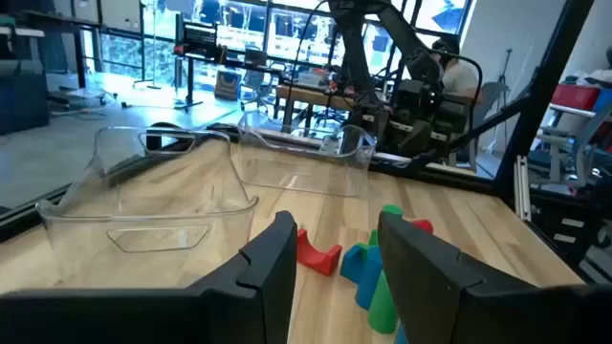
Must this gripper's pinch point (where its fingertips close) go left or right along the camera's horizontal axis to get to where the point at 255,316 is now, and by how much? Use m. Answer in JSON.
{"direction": "left", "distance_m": 0.019}

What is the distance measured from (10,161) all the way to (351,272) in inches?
118.92

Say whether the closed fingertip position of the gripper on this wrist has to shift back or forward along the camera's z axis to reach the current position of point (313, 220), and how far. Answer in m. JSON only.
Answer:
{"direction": "forward", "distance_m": 0.370}

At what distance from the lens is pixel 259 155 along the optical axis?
0.694 meters

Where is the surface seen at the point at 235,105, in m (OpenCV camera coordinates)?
(-0.964, -0.917, 4.072)

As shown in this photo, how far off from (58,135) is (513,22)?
4.805 m

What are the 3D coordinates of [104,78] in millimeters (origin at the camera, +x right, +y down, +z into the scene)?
(-2735, -1292, 4105)

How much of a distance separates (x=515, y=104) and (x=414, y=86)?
26.0cm

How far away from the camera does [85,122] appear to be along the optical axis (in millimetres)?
3369

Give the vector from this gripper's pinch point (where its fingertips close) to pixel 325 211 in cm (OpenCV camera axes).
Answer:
(1.7, 4.1, 40.3)

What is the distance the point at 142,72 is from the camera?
4013 mm

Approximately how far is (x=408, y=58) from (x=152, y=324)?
2.251 ft

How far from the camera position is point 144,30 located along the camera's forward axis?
374.9 centimetres

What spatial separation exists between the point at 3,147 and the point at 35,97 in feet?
2.491

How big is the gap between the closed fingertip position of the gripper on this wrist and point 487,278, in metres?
0.054

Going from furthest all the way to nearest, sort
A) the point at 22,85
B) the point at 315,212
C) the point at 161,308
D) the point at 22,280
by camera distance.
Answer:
1. the point at 22,85
2. the point at 315,212
3. the point at 22,280
4. the point at 161,308

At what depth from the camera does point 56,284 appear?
0.292 m

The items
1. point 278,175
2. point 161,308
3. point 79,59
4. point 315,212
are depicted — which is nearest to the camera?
point 161,308

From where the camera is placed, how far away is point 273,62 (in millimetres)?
3428

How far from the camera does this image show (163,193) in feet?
1.592

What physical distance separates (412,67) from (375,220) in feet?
1.089

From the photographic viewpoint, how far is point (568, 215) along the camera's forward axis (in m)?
0.748

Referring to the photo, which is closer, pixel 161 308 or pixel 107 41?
pixel 161 308

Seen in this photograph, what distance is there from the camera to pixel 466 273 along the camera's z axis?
64mm

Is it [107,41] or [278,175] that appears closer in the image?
[278,175]

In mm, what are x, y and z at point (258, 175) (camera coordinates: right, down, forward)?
(-98, 0, 606)

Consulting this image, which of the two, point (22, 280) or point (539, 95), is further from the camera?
point (539, 95)
